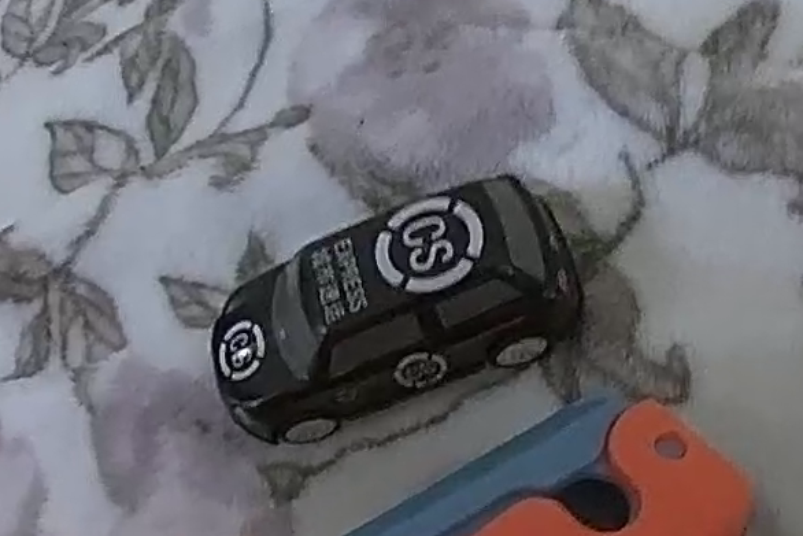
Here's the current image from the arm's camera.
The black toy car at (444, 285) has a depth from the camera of 142mm.
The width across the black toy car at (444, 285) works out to 33mm.
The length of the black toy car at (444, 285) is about 71mm.
